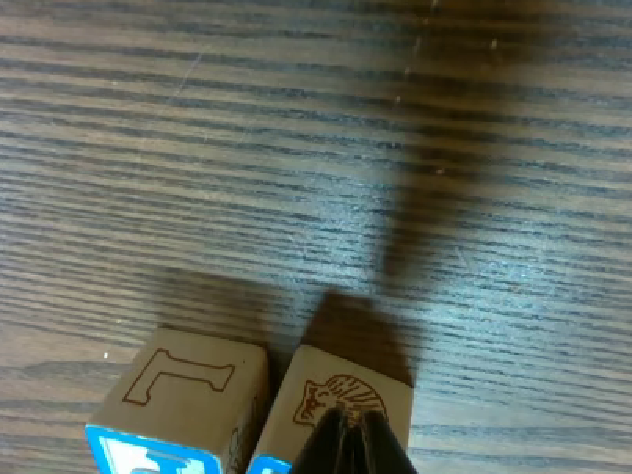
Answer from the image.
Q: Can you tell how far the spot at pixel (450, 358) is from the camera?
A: Estimated at 112 millimeters.
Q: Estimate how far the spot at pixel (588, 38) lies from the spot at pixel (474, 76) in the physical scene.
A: That's roughly 17 millimeters.
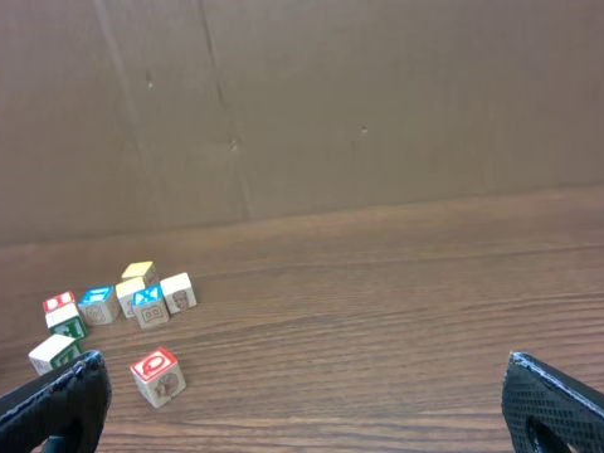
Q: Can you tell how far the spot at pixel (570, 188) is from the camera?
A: Estimated at 586 millimeters.
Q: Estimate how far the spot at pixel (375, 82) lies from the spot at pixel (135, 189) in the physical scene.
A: That's roughly 405 millimeters.
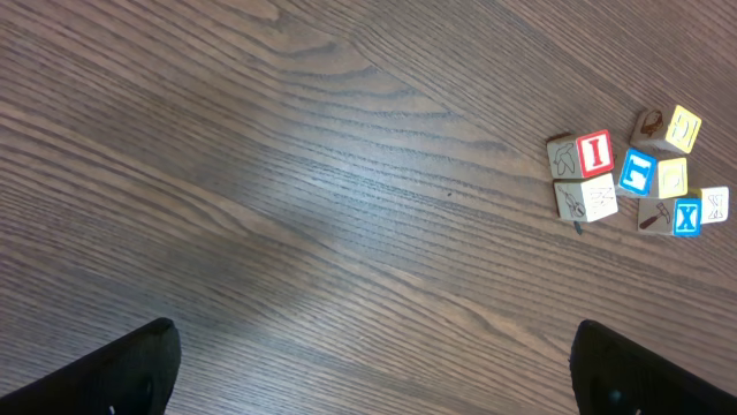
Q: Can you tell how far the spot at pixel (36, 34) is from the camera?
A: Estimated at 203 millimeters.
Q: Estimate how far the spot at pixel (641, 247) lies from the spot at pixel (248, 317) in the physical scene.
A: That's roughly 337 millimeters.
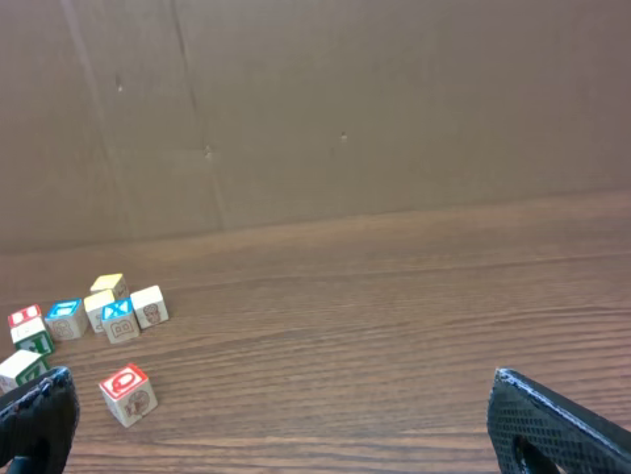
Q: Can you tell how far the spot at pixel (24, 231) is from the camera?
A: Estimated at 654 millimeters.
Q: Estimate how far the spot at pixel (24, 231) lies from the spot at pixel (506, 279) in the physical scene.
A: That's roughly 700 millimeters.
